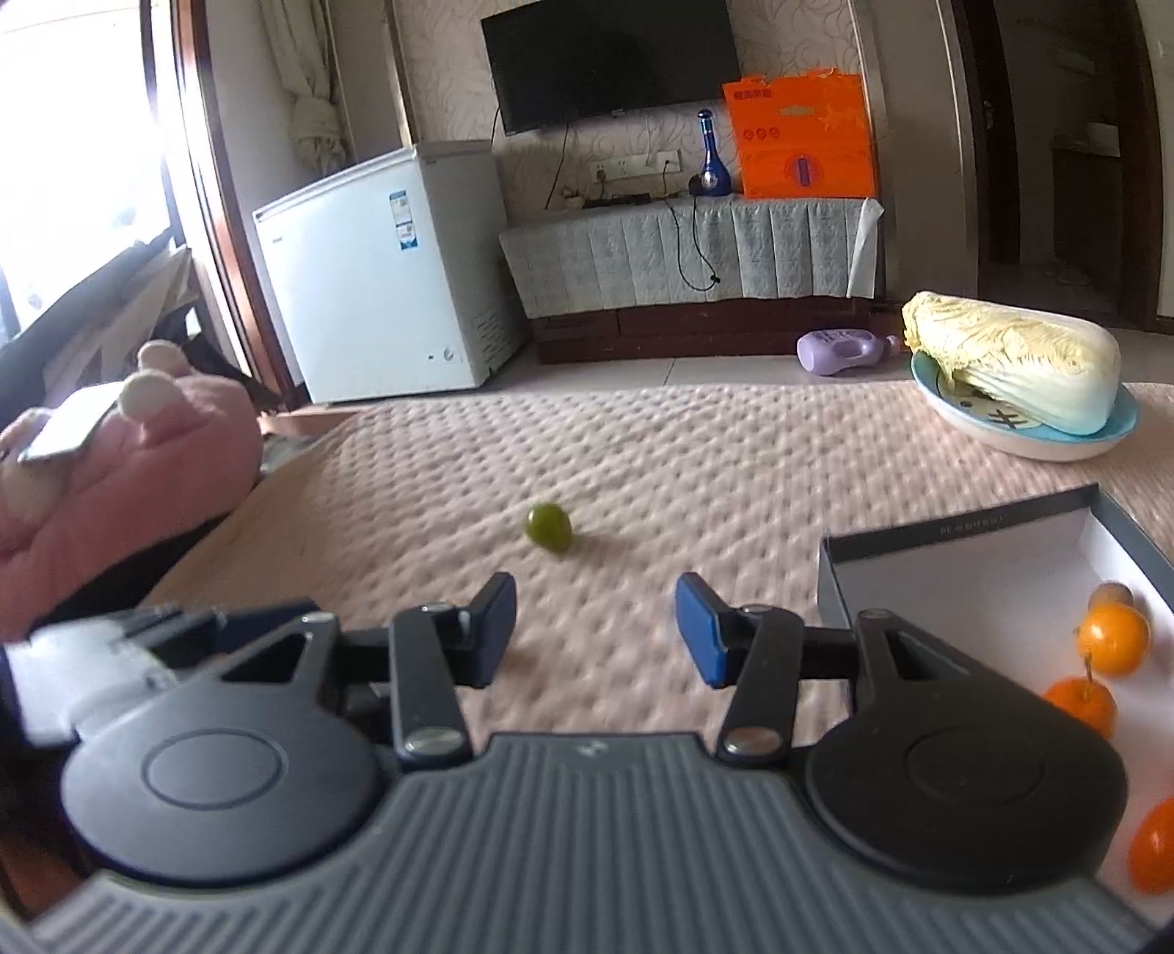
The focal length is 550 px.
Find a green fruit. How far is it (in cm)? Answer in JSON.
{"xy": [548, 525], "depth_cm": 31.4}
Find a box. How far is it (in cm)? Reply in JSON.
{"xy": [1000, 581], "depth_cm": 20.9}
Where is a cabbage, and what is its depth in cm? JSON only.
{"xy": [1054, 365], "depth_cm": 27.4}
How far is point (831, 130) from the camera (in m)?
1.239
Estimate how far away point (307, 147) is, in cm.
194.0
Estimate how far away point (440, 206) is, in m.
1.565
